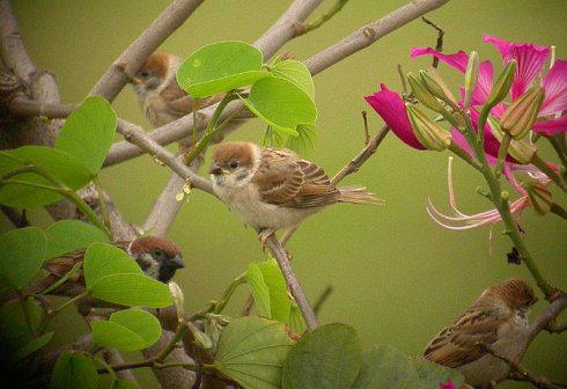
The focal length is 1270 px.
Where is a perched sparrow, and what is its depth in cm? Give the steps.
Pixel: (274, 186)
Edge pixels: (210, 171), (374, 202)
Span in the image = sqrt((374 - 210)^2 + (202 - 171)^2) = 167 px
True span: about 12.2 cm
Distance = focal length * true span / span in the image = 1270 * 12.2 / 167 = 92.8 cm
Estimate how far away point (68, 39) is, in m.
0.864
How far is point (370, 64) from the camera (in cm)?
93.9
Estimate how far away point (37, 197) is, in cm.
53.9
